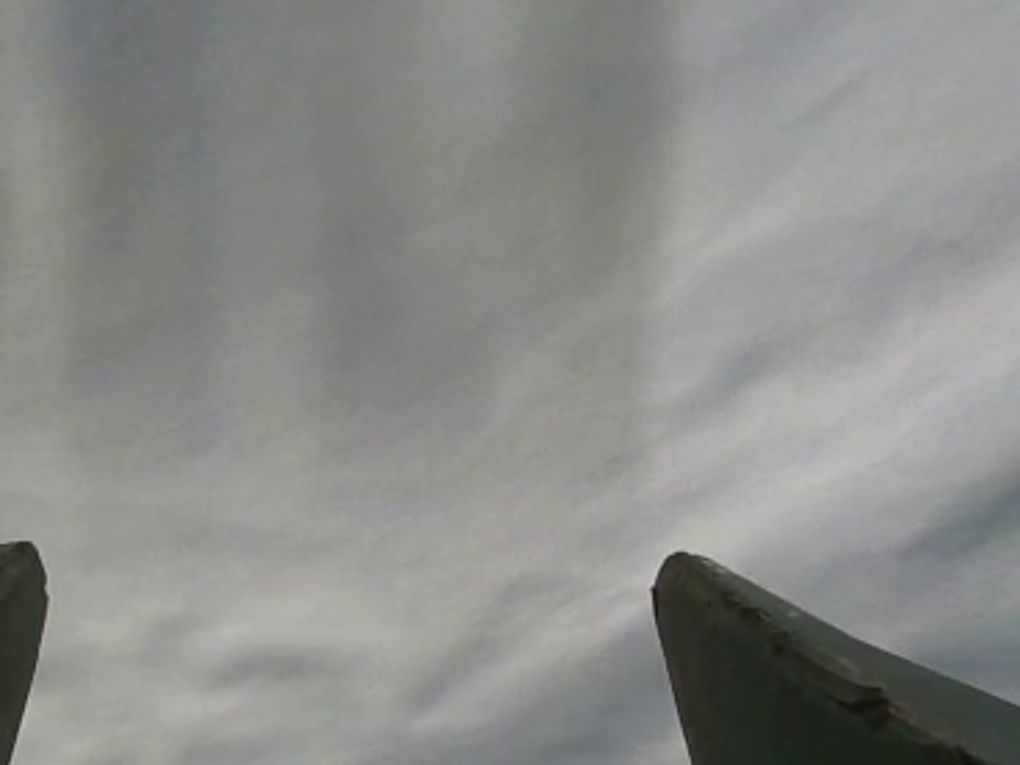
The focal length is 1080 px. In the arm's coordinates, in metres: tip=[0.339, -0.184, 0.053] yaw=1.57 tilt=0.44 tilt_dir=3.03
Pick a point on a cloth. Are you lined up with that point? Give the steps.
Cloth: pixel (369, 211)
Spot straight below the gripper: (341, 456)
Gap right in the image ≈ 0.005 m
Gap up in the image ≈ 0.043 m
Image right, in the arm's axes = (cos(yaw), sin(yaw)) = (cos(1.57), sin(1.57)) = (0.001, 1.000)
Image up, in the arm's axes = (-sin(yaw), cos(yaw)) = (-1.000, 0.001)
Move = gap right × image right + gap up × image up = 0.005 × (0.001, 1.000) + 0.043 × (-1.000, 0.001) = (-0.043, 0.005) m
Target = tip + move = (0.339, -0.184) + (-0.043, 0.005) = (0.296, -0.179) m
Distance to move = √((-0.043)² + 0.005²) = 0.043 m
Lined up (within 0.02 m)? 0.043 ≥ 0.02, so no
